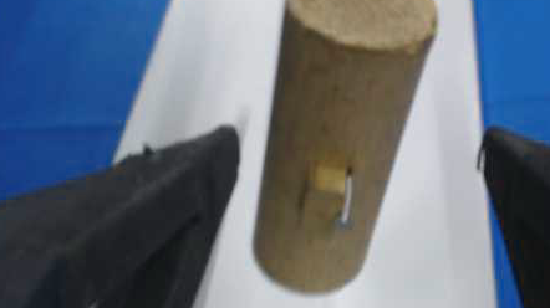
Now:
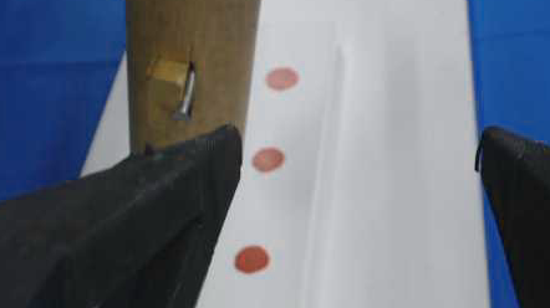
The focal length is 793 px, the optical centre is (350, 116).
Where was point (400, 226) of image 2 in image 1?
[409, 305]
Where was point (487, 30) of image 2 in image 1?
[498, 95]
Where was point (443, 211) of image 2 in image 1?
[454, 289]
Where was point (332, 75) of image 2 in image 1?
hidden
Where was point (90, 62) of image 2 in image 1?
[94, 125]
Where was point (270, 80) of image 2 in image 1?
hidden
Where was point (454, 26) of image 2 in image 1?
[465, 91]
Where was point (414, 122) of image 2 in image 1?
[424, 192]
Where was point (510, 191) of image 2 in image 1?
on the gripper
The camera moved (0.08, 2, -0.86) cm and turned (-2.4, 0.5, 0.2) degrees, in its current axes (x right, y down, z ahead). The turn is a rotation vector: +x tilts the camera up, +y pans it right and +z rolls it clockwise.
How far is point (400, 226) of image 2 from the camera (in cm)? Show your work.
Same point in image 1: (409, 305)
Lens distortion: small
With the camera's turn undone = (409, 305) rotated by (2.4, -0.5, -0.2) degrees = (402, 270)
Shift in y = 270 - 226 = 44 px
Pixels from centre = 270 - 116 = 154 px
Depth = (focal length * move down - pixels from centre * move ahead) / shift = (793 * 2 - 154 * (-0.86)) / 44 = (1586 - (-132.44)) / 44 = 1718.44 / 44 = 39.1 cm
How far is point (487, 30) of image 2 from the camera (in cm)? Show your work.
Same point in image 1: (498, 95)
Lens distortion: small
With the camera's turn undone = (498, 95) rotated by (2.4, -0.5, -0.2) degrees = (491, 61)
Shift in y = 61 - 30 = 31 px
Pixels from centre = 61 - 116 = -55 px
Depth = (focal length * move down - pixels from centre * move ahead) / shift = (793 * 2 - (-55) * (-0.86)) / 31 = (1586 - 47.3) / 31 = 1538.7 / 31 = 49.6 cm
